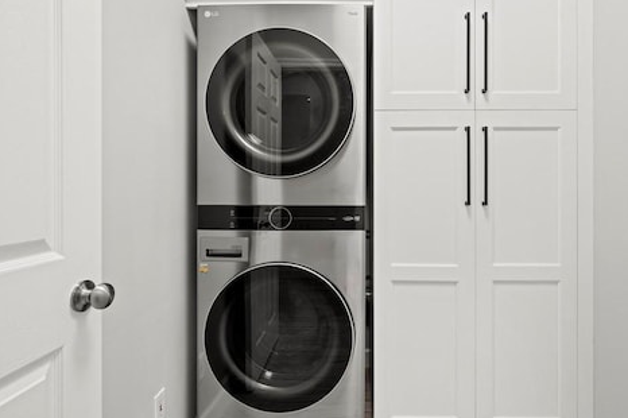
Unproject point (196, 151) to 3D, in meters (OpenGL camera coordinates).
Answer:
(-0.47, 0.23, -2.08)

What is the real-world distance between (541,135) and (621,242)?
474mm

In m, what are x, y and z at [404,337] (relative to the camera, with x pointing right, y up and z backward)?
(0.34, -0.48, -1.92)

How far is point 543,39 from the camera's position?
72.5 inches

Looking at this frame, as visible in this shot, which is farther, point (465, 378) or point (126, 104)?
point (465, 378)

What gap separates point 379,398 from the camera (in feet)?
6.35

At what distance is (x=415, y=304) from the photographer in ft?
6.27

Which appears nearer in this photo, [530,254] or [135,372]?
[135,372]

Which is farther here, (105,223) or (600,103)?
(600,103)

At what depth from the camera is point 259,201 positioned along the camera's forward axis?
1906mm

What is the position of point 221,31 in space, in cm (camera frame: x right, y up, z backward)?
(-34, 66, -191)

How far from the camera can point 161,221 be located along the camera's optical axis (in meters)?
1.74

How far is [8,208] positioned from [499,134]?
1575 millimetres

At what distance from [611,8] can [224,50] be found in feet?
4.55

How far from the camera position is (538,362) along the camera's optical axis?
6.15 feet

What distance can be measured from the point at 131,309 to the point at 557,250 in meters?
1.48

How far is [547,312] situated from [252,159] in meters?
1.24

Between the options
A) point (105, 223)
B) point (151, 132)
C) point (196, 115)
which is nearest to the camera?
point (105, 223)

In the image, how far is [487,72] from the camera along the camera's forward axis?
186 cm

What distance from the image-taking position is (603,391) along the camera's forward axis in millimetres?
1786

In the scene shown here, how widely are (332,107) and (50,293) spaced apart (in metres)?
1.18

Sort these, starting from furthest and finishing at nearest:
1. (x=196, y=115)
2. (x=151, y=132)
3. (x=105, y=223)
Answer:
(x=196, y=115) → (x=151, y=132) → (x=105, y=223)

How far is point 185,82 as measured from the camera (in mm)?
1960
